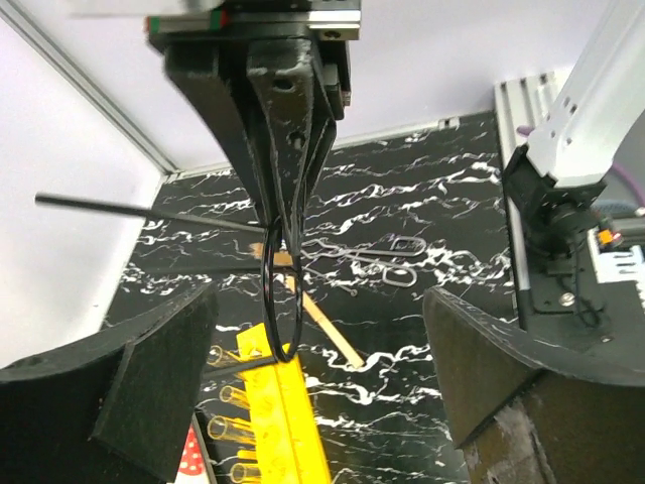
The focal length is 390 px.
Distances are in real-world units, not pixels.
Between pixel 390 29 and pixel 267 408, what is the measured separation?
568 mm

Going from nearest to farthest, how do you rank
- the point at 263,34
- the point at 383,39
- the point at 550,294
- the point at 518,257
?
the point at 263,34
the point at 550,294
the point at 518,257
the point at 383,39

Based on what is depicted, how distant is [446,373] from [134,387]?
8.6 centimetres

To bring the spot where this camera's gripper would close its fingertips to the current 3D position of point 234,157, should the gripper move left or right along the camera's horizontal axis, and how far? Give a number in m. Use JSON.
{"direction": "left", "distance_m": 0.040}

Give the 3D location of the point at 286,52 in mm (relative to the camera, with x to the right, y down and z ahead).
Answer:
(-13, -66, 134)

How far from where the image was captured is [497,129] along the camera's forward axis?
62.1cm

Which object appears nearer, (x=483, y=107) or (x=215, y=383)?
(x=215, y=383)

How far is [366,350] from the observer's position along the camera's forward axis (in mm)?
512

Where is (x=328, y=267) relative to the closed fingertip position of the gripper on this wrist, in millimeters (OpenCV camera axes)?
(8, 14, 454)

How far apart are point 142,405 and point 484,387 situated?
79mm

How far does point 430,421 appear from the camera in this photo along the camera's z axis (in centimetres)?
44.0

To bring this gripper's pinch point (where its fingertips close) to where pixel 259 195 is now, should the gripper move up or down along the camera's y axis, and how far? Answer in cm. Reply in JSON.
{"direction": "up", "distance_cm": 4.5}

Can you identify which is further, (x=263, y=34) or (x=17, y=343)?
(x=17, y=343)

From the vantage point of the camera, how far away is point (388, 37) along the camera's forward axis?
617 mm

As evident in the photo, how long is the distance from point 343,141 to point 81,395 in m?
0.714

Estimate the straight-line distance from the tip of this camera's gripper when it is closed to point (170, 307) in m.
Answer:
0.055

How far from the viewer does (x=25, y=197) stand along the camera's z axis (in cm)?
65.5

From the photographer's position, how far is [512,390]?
0.261 feet

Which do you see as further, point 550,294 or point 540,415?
point 550,294

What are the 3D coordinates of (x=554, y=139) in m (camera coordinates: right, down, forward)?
(0.209, -0.096, 0.352)

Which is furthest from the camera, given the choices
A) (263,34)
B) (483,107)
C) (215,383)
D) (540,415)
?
(483,107)

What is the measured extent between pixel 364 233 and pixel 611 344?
33.7 cm

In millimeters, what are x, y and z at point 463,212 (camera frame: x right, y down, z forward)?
(200, -48, 564)

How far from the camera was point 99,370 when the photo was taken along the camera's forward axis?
0.230ft

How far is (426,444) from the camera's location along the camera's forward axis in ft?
1.413

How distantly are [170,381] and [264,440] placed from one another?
0.347m

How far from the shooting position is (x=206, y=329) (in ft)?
0.445
